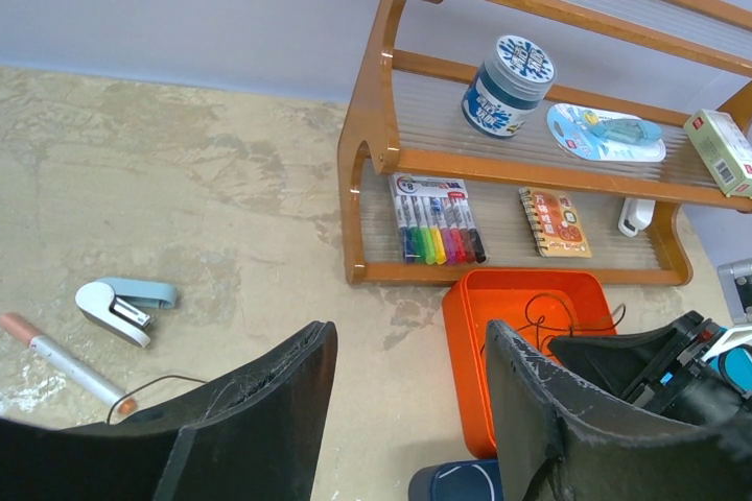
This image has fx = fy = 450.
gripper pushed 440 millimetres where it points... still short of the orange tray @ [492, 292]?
no

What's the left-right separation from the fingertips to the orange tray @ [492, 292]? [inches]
right by 3.1 inches

